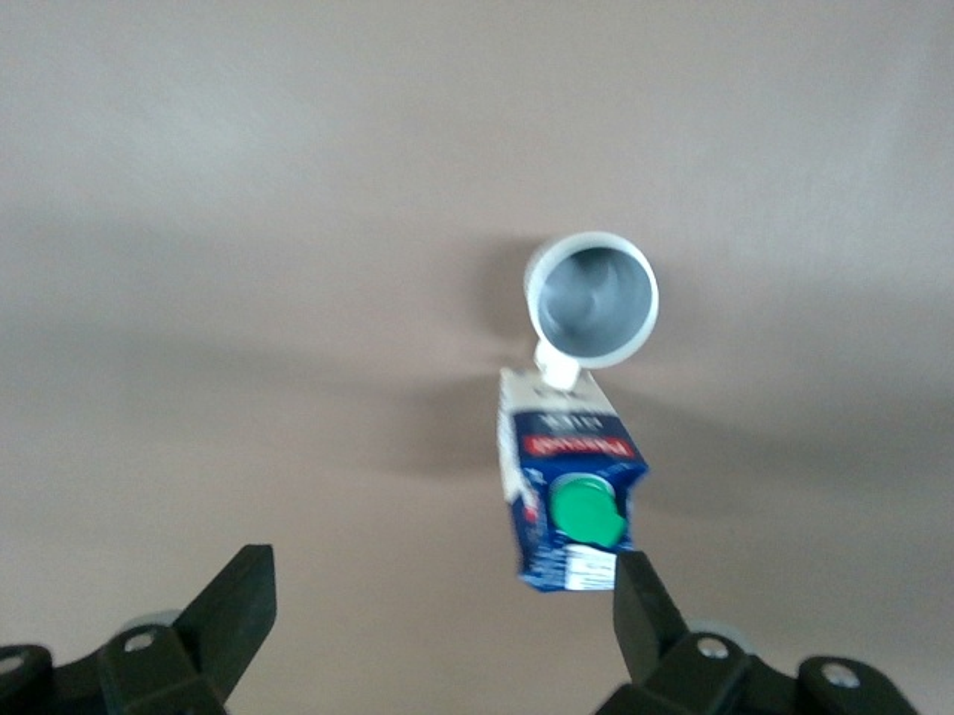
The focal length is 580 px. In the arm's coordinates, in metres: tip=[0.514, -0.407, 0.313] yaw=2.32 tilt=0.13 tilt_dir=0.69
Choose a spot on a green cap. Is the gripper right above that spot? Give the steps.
Green cap: at (585, 513)
Spot straight below the gripper: (471, 357)
Offset right in the image: about 0.061 m
Offset up in the image: about -0.043 m
Image right, in the arm's axes = (cos(yaw), sin(yaw)) = (cos(2.32), sin(2.32)) = (-0.681, 0.732)
Image up, in the arm's axes = (-sin(yaw), cos(yaw)) = (-0.732, -0.681)
Move = offset right * image right + offset up * image up = 0.061 * (-0.681, 0.732) + (-0.043) * (-0.732, -0.681) = (-0.010, 0.074) m
Goal = tip + move = (0.514, -0.407) + (-0.010, 0.074) = (0.504, -0.333) m
Length of the move = sqrt((-0.010)^2 + 0.074^2) = 0.075 m
Lined up (within 0.02 m)? 0.075 >= 0.02, so no
